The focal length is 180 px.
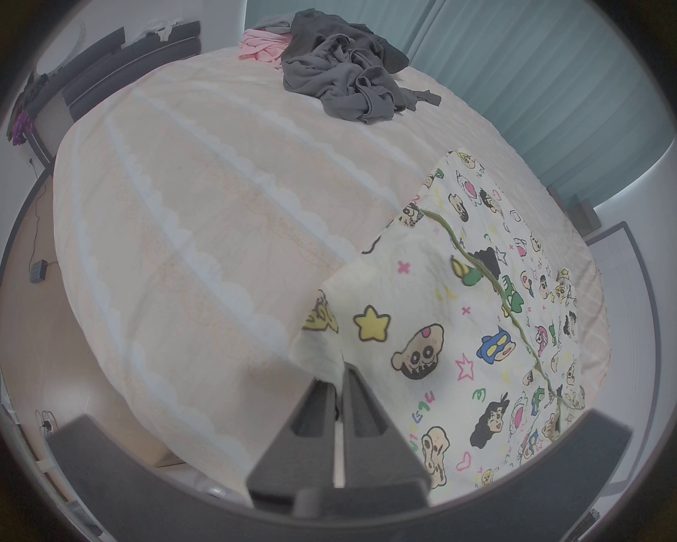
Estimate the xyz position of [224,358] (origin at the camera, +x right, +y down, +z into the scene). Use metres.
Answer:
(-0.067, 0.051, 0.090)

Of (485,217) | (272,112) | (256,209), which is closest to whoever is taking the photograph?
(256,209)

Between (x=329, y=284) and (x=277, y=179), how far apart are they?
9.9 centimetres

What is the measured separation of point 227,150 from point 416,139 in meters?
0.26

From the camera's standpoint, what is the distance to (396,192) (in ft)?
0.56

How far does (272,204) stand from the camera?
0.430 ft

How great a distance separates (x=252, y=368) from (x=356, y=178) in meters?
0.17

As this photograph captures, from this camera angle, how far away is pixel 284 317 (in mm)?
108

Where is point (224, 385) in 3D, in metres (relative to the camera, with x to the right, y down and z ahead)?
(-0.067, 0.067, 0.085)

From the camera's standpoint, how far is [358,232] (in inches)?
5.64

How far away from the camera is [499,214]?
0.22 metres

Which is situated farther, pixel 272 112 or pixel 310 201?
pixel 272 112

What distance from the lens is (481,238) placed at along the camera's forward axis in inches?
7.42

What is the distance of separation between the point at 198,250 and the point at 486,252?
28.3 cm

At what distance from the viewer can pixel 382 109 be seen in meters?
0.21

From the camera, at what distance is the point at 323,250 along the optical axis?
0.13 metres

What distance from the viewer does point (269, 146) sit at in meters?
0.15

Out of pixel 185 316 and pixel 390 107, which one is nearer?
pixel 185 316

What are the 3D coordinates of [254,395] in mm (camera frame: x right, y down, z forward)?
(-49, 73, 88)

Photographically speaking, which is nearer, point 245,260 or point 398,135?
point 245,260

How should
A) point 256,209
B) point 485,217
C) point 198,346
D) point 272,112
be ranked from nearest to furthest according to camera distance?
point 198,346 → point 256,209 → point 272,112 → point 485,217

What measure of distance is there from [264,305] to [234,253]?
41 millimetres

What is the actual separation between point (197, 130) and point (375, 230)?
219 millimetres
